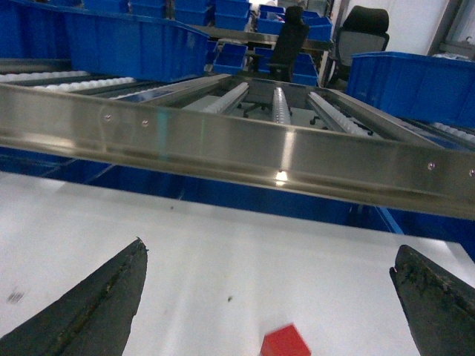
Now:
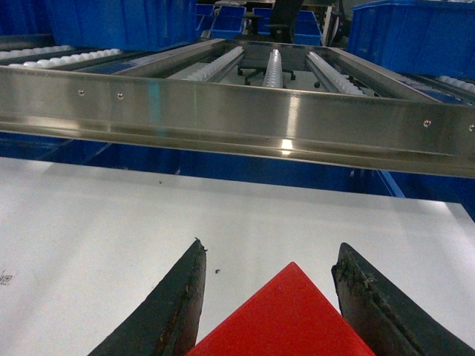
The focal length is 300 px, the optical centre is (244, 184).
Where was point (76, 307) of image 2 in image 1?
hidden
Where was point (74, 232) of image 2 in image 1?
[87, 252]
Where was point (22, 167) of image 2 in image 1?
[34, 185]
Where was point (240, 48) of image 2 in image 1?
[246, 84]
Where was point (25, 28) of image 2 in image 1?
[45, 53]
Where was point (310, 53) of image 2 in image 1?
[311, 93]
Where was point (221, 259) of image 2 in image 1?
[233, 287]
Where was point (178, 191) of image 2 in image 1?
[189, 217]
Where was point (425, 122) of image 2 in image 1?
[429, 165]
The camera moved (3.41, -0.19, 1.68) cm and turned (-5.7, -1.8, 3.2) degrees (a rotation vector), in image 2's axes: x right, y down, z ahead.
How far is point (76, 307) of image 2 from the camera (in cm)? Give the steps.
In image 1: hidden, so can't triangulate
Depth ≈ 32.6 cm
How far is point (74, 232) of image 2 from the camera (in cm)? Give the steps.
In image 1: (87, 252)
Lens distortion: small
Without the rotation = (87, 252) rotated by (5.7, 1.8, -3.2) degrees = (105, 228)
Parallax in x = 105 - 74 = 31 px
Pixels from centre = 105 - 244 = -139 px
Depth = (focal length * move right - pixels from centre * move ahead) / parallax = (300 * 3.41 - (-139) * 1.68) / 31 = (1023 - (-233.52)) / 31 = 1256.52 / 31 = 40.5 cm
